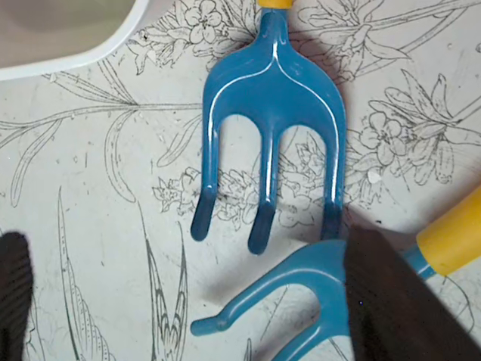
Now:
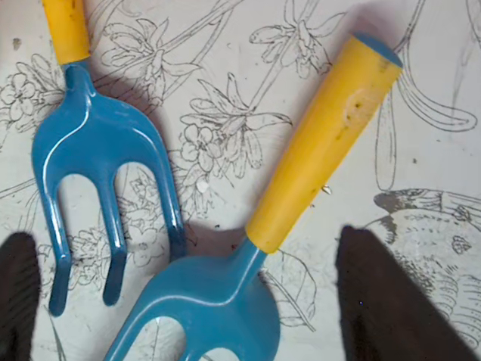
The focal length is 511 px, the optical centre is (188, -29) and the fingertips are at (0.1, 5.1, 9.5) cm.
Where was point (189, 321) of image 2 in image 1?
[327, 300]
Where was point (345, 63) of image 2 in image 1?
out of view
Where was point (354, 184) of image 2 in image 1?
out of view
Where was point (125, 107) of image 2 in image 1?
[316, 70]
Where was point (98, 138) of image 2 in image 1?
[276, 91]
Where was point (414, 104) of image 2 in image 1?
out of view
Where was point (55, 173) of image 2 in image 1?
[223, 108]
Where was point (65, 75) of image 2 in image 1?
[261, 18]
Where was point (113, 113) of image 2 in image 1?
[298, 72]
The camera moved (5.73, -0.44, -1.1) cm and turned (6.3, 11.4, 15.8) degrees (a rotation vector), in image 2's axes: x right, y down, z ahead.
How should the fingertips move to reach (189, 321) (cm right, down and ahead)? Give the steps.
In image 1: (327, 300)
Lens distortion: small
With the camera's turn undone = (327, 300) rotated by (-6.3, -11.4, -15.8) degrees = (322, 326)
Disparity in x = 322 - 189 = 133 px
Pixels from centre = 322 - 188 = 134 px
Depth = (focal length · move right - pixels from centre · move ahead) / disparity = (511 · 5.73 - 134 · (-1.1)) / 133 = (2928.03 - (-147.4)) / 133 = 3075.43 / 133 = 23.1 cm
Right of the camera ≈ 0.1 cm
Down from the camera ≈ 14.7 cm
From the fingertips = (right, down, depth) - fingertips = (0.1, 14.7, 23.1) - (0.1, 5.1, 9.5) = (0.0, 9.6, 13.6) cm
Is that point where the fingertips would close? no
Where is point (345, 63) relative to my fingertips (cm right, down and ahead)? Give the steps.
In image 1: out of view, so can't triangulate
Estimated depth ≈ 22.5 cm
Right of the camera ≈ 6.9 cm
Down from the camera ≈ 3.8 cm
From the fingertips = (right, down, depth) - fingertips = (6.9, 3.8, 22.5) - (0.1, 5.1, 9.5) = (6.8, -1.3, 13.0) cm
Is that point where the fingertips would close? no
